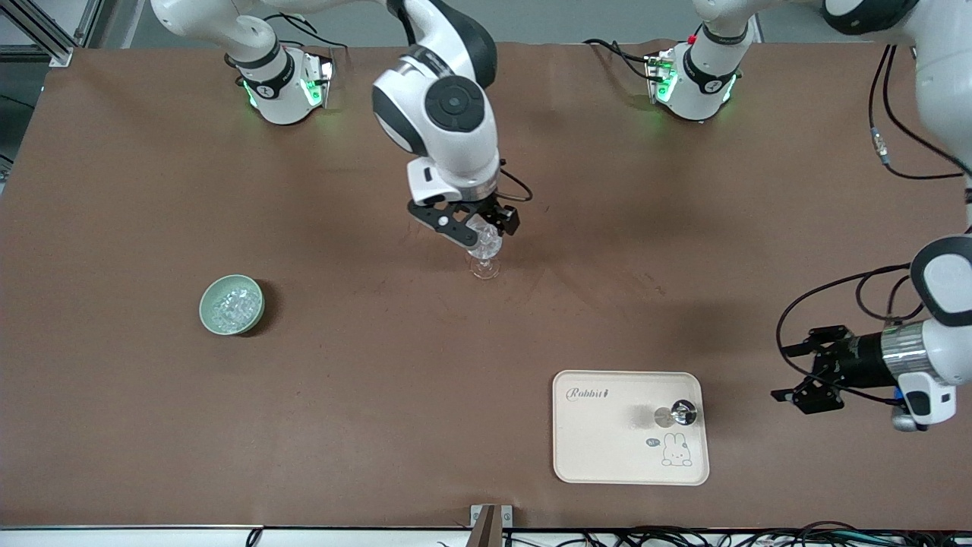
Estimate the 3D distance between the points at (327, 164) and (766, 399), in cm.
113.0
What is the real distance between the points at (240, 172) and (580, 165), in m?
0.85
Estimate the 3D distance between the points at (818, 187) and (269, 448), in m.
1.37
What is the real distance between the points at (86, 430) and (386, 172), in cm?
83.9
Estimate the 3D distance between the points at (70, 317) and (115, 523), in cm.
46.4
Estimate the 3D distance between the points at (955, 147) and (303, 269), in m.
1.16
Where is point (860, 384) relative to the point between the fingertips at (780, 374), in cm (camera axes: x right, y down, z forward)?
3.8, -1.2, -12.8
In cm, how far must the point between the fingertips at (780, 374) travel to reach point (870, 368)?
15.8
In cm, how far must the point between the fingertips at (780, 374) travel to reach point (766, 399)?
23.7
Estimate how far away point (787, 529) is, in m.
0.94
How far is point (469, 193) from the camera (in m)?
0.68
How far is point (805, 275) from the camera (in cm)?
112.7
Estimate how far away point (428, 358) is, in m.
1.07
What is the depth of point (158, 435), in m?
1.03
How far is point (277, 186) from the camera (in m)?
1.24
